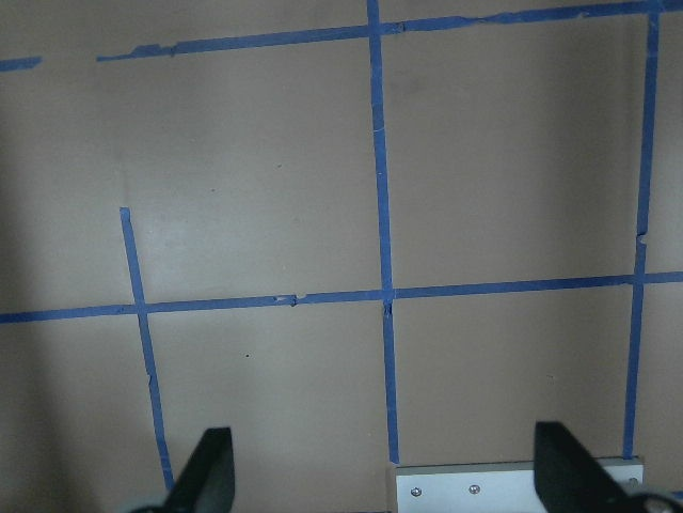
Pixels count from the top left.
Compare the depth of point (527, 62) and point (190, 333). Which is farther?

I think point (190, 333).

Depth of point (177, 203) from the viewer?

It's roughly 0.471 metres from the lens.

Estimate the camera's range to point (625, 58).

That's 0.427 metres.

the depth at point (458, 79)?

About 0.437 metres from the camera.

